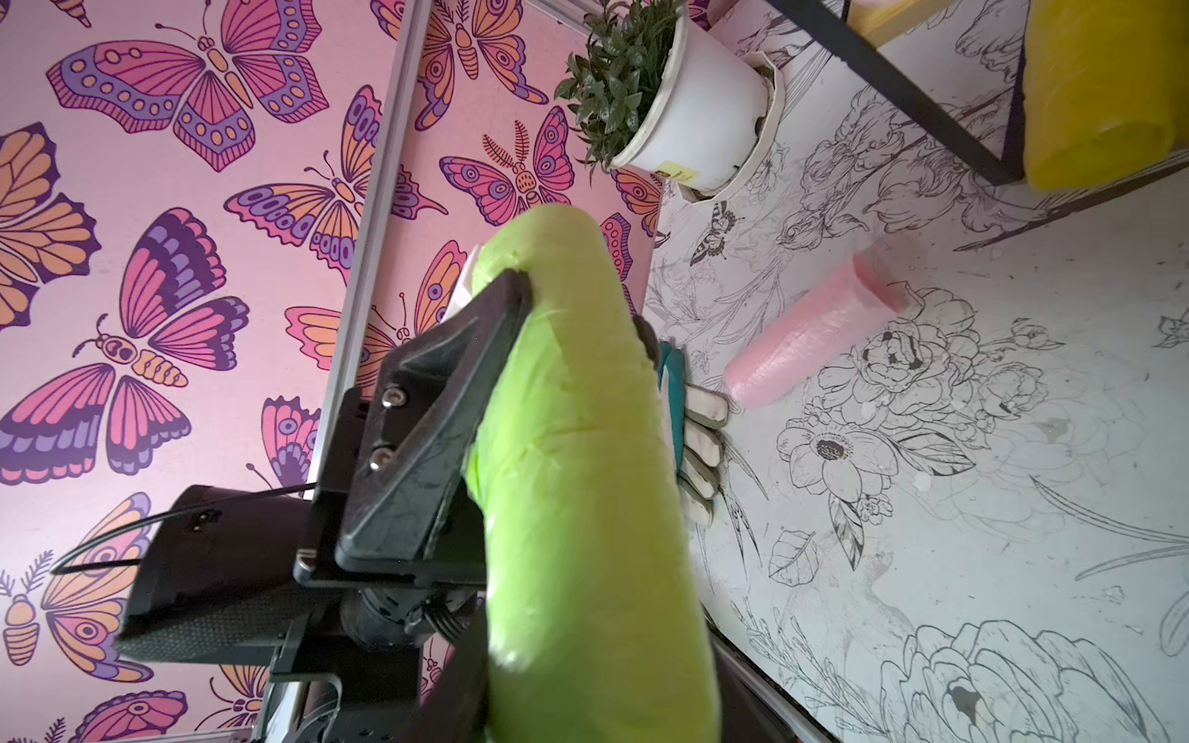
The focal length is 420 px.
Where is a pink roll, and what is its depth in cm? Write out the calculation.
Location: (844, 311)
Edge pixels: (791, 308), (829, 361)
Span in the image = sqrt((829 - 791)^2 + (361 - 308)^2) = 65 px
Actual span: about 4.9 cm
Distance = focal length * actual span / span in the image = 420 * 4.9 / 65 = 31.7 cm
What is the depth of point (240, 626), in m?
0.16
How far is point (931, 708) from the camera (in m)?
0.25
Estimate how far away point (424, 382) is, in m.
0.14
